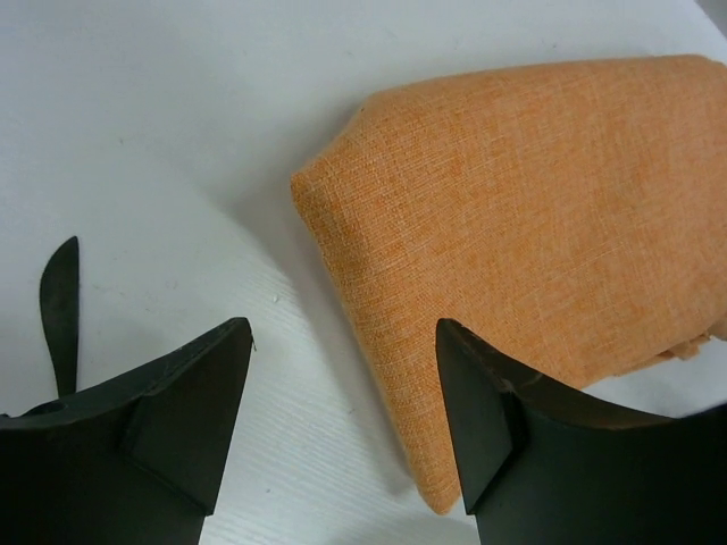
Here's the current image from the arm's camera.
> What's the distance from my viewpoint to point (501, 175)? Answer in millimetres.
Close to 245 mm.
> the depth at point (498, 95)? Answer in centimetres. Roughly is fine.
25 cm from the camera.
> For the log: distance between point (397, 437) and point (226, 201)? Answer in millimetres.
They're about 160 mm apart.
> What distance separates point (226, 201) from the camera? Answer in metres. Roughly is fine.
Close to 0.23 m.
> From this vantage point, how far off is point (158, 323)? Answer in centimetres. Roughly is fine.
21 cm from the camera.
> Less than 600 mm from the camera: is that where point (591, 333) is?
yes
